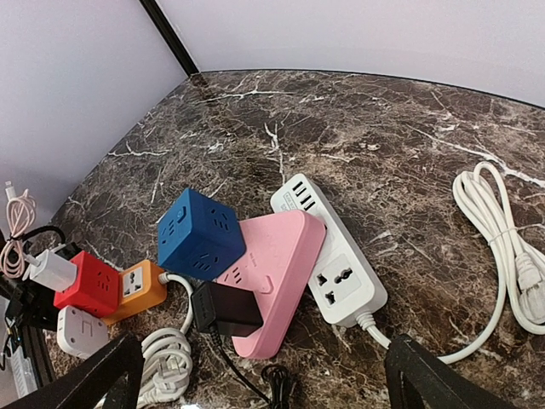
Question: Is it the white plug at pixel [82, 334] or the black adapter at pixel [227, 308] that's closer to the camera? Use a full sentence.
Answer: Between the white plug at pixel [82, 334] and the black adapter at pixel [227, 308], the one that comes first in depth is the black adapter.

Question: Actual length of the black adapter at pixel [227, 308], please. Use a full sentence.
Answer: The object referred to as the black adapter at pixel [227, 308] is roughly 5.5cm long.

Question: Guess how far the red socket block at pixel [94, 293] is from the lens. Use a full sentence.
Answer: The camera sees the red socket block at pixel [94, 293] at a depth of 28.0cm.

